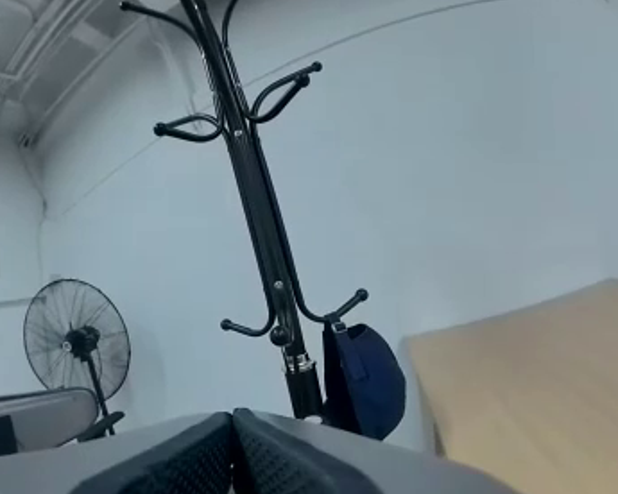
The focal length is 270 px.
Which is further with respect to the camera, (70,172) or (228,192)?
(70,172)

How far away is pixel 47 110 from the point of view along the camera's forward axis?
1612 mm

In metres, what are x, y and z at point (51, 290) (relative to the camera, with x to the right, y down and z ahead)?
(-1.535, 0.242, 1.138)

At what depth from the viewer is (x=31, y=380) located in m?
1.246

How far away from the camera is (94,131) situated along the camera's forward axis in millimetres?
1634

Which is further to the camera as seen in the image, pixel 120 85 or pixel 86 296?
pixel 120 85

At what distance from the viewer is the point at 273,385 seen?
1299mm

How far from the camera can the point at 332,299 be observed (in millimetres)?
1245

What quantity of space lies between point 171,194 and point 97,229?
0.734 m

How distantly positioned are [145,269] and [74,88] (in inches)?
72.34

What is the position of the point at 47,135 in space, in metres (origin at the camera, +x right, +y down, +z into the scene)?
(-2.443, -1.215, 1.774)

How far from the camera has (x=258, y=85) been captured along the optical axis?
4.502 ft

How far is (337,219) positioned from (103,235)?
1.603 meters

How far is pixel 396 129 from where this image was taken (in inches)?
48.28

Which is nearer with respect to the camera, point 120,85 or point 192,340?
point 192,340

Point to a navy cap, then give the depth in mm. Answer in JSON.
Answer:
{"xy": [368, 378], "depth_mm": 383}

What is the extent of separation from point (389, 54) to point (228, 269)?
1.362 m

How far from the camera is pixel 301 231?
4.230 feet

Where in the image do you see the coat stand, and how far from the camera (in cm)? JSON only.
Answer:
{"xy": [251, 192], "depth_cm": 41.9}
